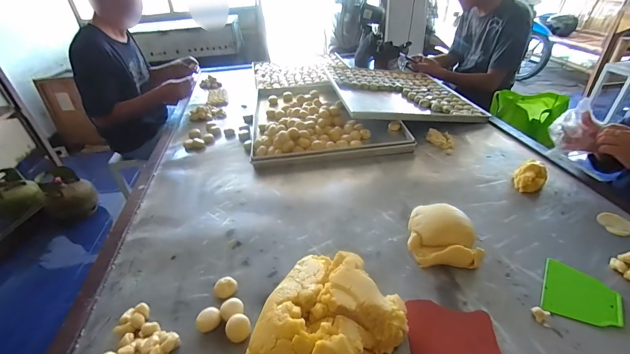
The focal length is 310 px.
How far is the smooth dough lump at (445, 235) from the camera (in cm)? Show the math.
Opposite edges: (408, 249), (483, 249)
Physical size ≈ 15.4 cm
Size in the image = 483 − 408 = 75 px
Distance = focal length × physical size / size in the image = 310 × 15.4 / 75 = 63.7 cm
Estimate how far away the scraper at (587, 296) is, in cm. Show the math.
Opposite edges: (542, 285), (623, 309)
Physical size ≈ 14.5 cm
Size in the image = √((623 − 542)² + (309 − 285)²) = 84 px
Distance = focal length × physical size / size in the image = 310 × 14.5 / 84 = 53.5 cm
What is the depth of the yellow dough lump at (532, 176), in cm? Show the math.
Opposite edges: (512, 177), (547, 177)
Physical size ≈ 8.9 cm
Size in the image = 547 − 512 = 35 px
Distance = focal length × physical size / size in the image = 310 × 8.9 / 35 = 78.8 cm
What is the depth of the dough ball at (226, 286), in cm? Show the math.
Opposite edges: (213, 288), (237, 287)
Physical size ≈ 4.5 cm
Size in the image = √((237 − 213)² + (288 − 287)²) = 24 px
Distance = focal length × physical size / size in the image = 310 × 4.5 / 24 = 58.1 cm
